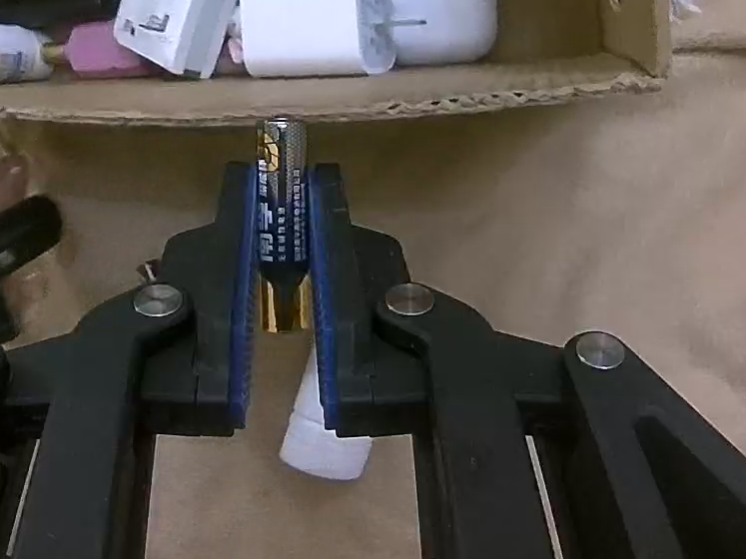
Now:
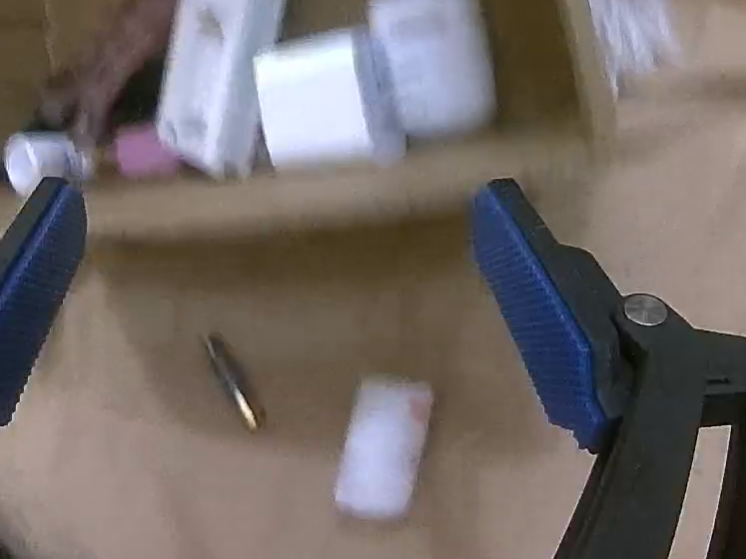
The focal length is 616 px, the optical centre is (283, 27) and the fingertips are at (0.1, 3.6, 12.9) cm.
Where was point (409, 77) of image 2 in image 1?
out of view
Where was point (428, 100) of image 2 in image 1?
[427, 19]
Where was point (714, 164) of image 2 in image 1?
[721, 127]
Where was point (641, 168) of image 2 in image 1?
[647, 118]
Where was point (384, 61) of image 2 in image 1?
out of view
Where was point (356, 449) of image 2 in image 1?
[312, 395]
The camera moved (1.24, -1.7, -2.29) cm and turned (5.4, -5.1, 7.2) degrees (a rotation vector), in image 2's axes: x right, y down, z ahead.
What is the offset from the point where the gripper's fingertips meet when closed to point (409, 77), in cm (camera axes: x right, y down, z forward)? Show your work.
In image 1: out of view, so can't triangulate
Estimated depth ≈ 21.3 cm
Right of the camera = (x − centre x) × depth / focal length = (409 − 283) × 21.3 / 616 = 4.4 cm
Down from the camera = (y − centre y) × depth / focal length = (77 − 27) × 21.3 / 616 = 1.7 cm
Offset = (right, down, depth) − fingertips = (4.4, 1.7, 21.3) − (0.1, 3.6, 12.9) = (4.3, -1.9, 8.4) cm
Between the fingers? no
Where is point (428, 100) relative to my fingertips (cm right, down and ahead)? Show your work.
In image 1: (427, 19)
Lens distortion: small
Without the rotation = (427, 19) rotated by (-5.4, 5.1, -7.2) degrees = (488, 56)
Parallax in x = 488 − 428 = 60 px
Pixels from centre = 488 − 283 = 205 px
Depth = (focal length × move right − pixels from centre × move ahead) / parallax = (616 × 1.24 − 205 × (-2.29)) / 60 = (763.84 − (-469.45)) / 60 = 1233.29 / 60 = 20.6 cm
Right of the camera ≈ 5.0 cm
Down from the camera ≈ 2.5 cm
Offset = (right, down, depth) − fingertips = (5.0, 2.5, 20.6) − (0.1, 3.6, 12.9) = (4.9, -1.1, 7.7) cm
Between the fingers? no
